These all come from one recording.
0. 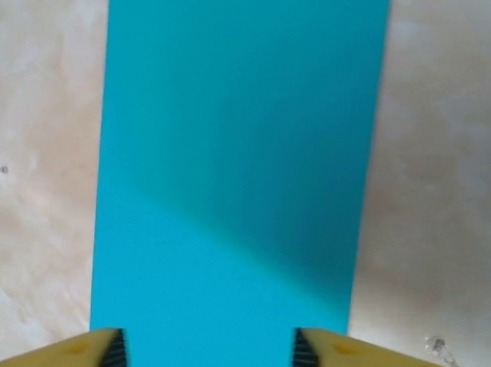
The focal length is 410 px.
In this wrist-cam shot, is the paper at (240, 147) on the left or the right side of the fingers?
Right
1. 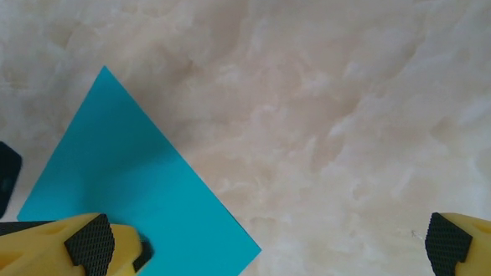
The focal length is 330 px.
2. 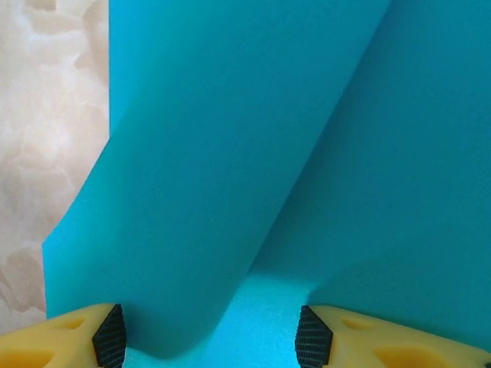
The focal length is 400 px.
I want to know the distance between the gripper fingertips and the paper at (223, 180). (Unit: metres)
~0.035 metres
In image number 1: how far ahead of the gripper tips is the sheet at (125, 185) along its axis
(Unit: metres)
~0.143 metres
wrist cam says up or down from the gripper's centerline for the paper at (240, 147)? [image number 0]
Up
